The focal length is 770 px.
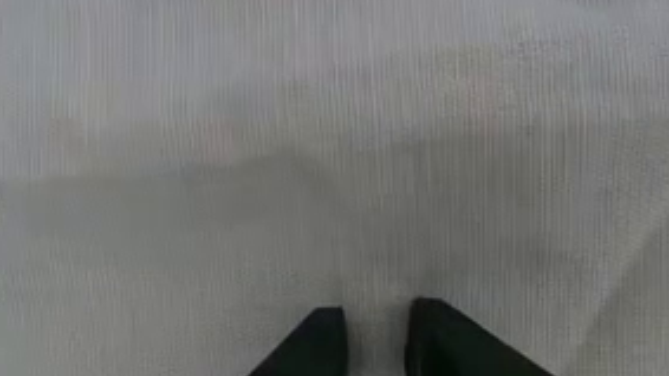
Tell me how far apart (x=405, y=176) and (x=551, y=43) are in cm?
2.6

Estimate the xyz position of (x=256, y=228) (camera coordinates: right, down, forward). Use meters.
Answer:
(-0.011, 0.006, 0.105)

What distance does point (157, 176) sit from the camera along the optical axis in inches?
4.12

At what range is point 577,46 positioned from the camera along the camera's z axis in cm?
10.2

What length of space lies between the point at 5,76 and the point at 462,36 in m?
0.06

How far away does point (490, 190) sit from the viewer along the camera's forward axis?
104 millimetres

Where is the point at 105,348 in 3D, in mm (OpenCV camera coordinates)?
(-33, 23, 107)

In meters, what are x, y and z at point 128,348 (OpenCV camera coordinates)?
(-0.029, 0.023, 0.107)

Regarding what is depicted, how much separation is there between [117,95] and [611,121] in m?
0.07

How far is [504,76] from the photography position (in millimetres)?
102

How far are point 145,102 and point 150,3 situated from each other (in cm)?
1.3

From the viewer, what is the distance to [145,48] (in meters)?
0.10

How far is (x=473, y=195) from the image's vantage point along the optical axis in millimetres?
104

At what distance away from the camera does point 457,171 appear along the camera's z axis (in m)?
0.10

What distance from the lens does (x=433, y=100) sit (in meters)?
0.10

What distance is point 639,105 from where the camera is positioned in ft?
0.34

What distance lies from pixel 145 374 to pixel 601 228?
66 mm

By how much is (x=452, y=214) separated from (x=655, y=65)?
33 mm
